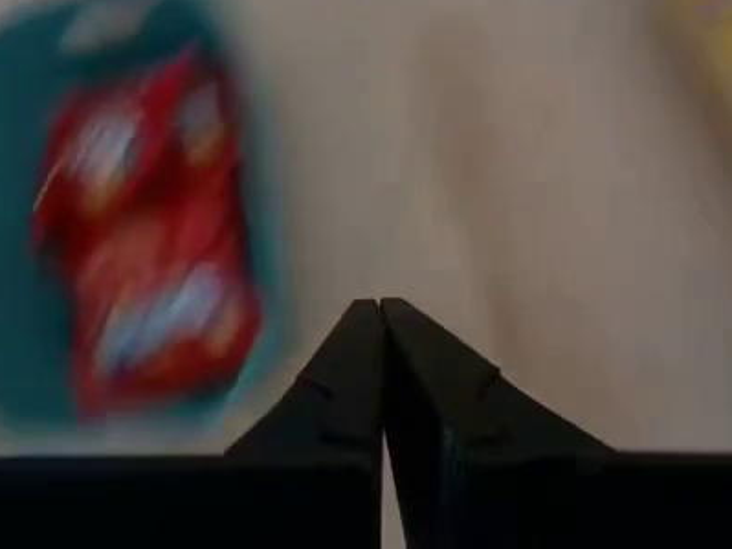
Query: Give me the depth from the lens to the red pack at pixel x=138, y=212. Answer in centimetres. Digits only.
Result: 20.3
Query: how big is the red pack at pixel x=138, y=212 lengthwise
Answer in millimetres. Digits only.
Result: 110
